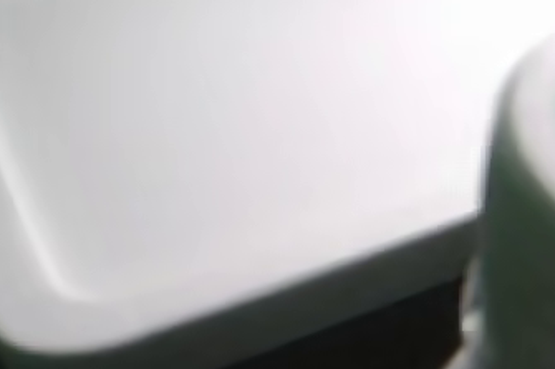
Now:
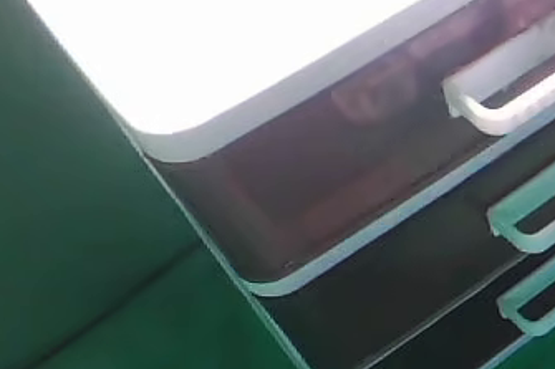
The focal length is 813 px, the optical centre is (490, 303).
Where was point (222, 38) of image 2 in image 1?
[182, 196]
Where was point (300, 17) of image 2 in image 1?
[320, 183]
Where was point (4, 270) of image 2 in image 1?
out of view
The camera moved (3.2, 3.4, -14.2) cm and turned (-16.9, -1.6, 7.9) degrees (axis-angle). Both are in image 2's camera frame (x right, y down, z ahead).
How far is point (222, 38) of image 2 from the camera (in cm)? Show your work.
Match in image 1: (182, 196)
Lens distortion: small
With the camera's turn undone = (182, 196) rotated by (16.9, 1.6, -7.9) degrees = (155, -15)
Parallax in x = 155 - 222 = -67 px
Pixels from centre = 155 - 490 = -335 px
Depth = (focal length * move right - pixels from centre * move ahead) / parallax = (813 * 3.2 - (-335) * (-14.2)) / (-67) = (2601.6 - 4757) / (-67) = -2155.4 / (-67) = 32.2 cm
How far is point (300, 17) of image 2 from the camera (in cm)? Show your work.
Match in image 1: (320, 183)
Lens distortion: small
With the camera's turn undone = (320, 183) rotated by (16.9, 1.6, -7.9) degrees = (296, -53)
Parallax in y = -53 - 17 = -70 px
Pixels from centre = -53 - 303 = -356 px
Depth = (focal length * move down - pixels from centre * move ahead) / parallax = (813 * 3.4 - (-356) * (-14.2)) / (-70) = (2764.2 - 5055.2) / (-70) = -2291 / (-70) = 32.7 cm
